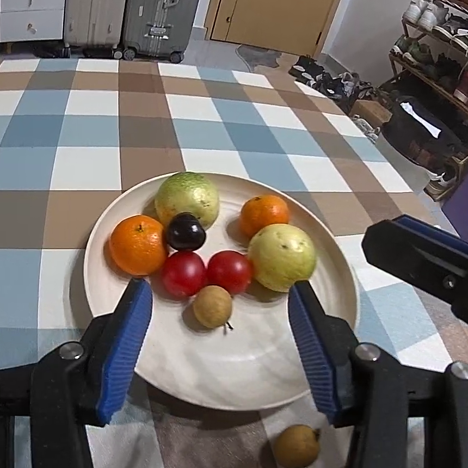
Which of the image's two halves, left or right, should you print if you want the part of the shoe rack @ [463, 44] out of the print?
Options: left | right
left
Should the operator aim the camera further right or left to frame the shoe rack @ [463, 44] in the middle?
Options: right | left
right
